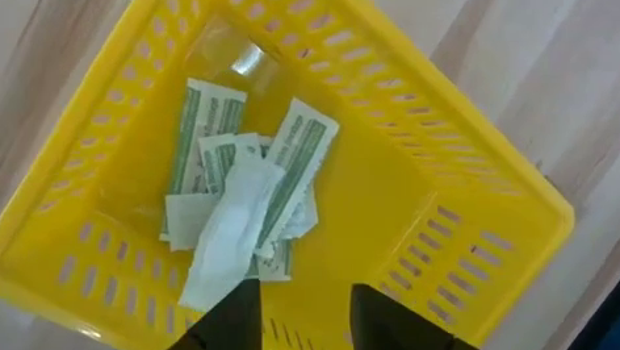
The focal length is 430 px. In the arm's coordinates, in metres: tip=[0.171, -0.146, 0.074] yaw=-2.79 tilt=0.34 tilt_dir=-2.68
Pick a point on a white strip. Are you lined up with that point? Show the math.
White strip: at (231, 229)
Where the gripper would land: (252, 235)
Gap right in the picture ≈ -0.008 m
Gap up in the picture ≈ 0.003 m
Picture right, in the arm's axes = (cos(yaw), sin(yaw)) = (cos(-2.79), sin(-2.79)) = (-0.939, -0.344)
Picture up, in the arm's axes = (-sin(yaw), cos(yaw)) = (0.344, -0.939)
Move = gap right × picture right + gap up × picture up = -0.008 × (-0.939, -0.344) + 0.003 × (0.344, -0.939) = (0.009, 0.000) m
Goal = tip + move = (0.171, -0.146) + (0.009, 0.000) = (0.180, -0.146) m
Distance to move = √(0.009² + 0.000²) = 0.009 m
Lined up (within 0.02 m)? 0.009 < 0.02, so yes
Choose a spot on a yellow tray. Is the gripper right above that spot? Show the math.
Yellow tray: at (466, 183)
Where the gripper would land: (252, 235)
Gap right in the picture ≈ 0.084 m
Gap up in the picture ≈ 0.017 m
Picture right, in the arm's axes = (cos(yaw), sin(yaw)) = (cos(-2.79), sin(-2.79)) = (-0.939, -0.344)
Picture up, in the arm's axes = (-sin(yaw), cos(yaw)) = (0.344, -0.939)
Move = gap right × picture right + gap up × picture up = 0.084 × (-0.939, -0.344) + 0.017 × (0.344, -0.939) = (-0.073, -0.045) m
Goal = tip + move = (0.171, -0.146) + (-0.073, -0.045) = (0.098, -0.191) m
Distance to move = √((-0.073)² + (-0.045)²) = 0.086 m
Lined up (within 0.02 m)? 0.086 ≥ 0.02, so no
